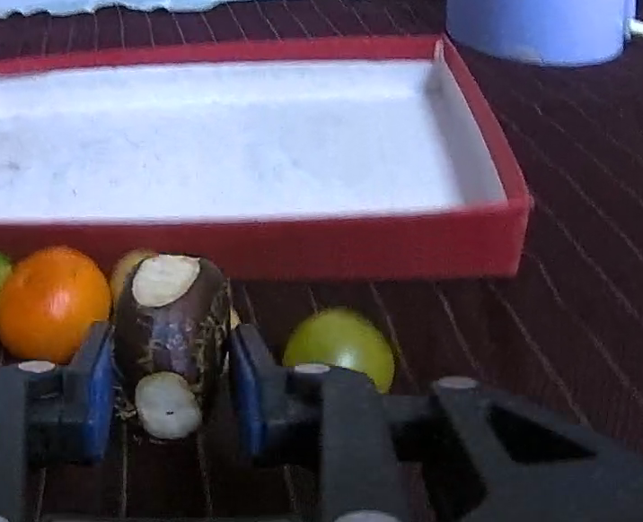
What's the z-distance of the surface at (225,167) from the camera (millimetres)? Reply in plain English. The z-distance from the camera to the surface at (225,167) is 332 mm.
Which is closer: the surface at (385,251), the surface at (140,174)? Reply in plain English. Comparing the surface at (385,251) and the surface at (140,174), the smaller distance from the camera belongs to the surface at (385,251).
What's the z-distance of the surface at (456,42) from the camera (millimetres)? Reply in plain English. The camera is separated from the surface at (456,42) by 497 mm.
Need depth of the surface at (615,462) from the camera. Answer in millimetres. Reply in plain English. Looking through the camera, the surface at (615,462) is about 72 mm away.
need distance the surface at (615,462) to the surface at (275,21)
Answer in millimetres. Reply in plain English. A straight line from the surface at (615,462) to the surface at (275,21) would be 524 mm long.
